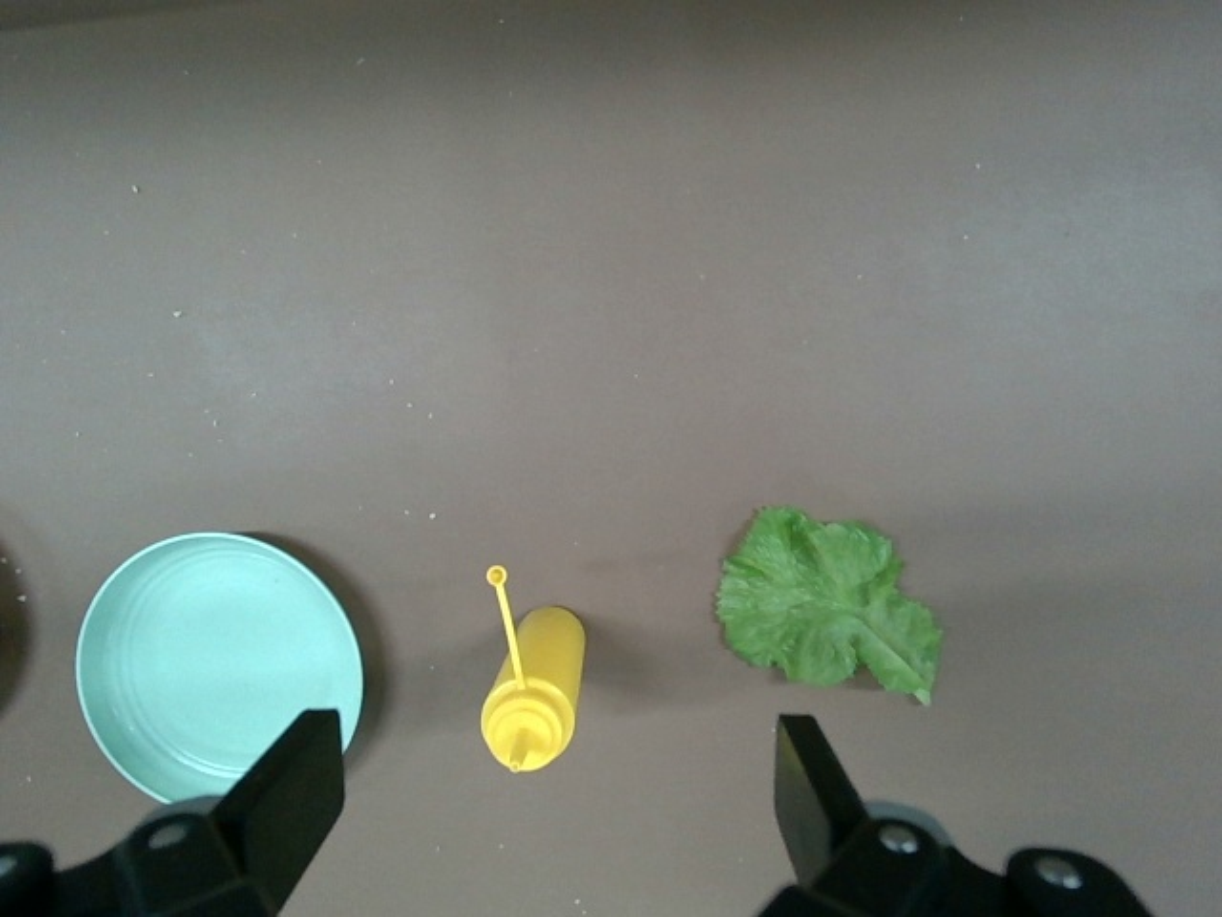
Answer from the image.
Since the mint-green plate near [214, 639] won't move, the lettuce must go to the left in the image to meet it.
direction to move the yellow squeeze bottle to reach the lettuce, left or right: right
